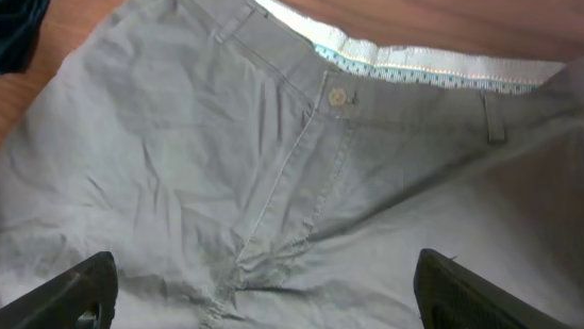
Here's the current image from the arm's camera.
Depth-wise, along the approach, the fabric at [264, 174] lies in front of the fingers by 18.3 centimetres.
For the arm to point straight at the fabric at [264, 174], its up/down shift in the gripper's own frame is 6.5 centimetres down.
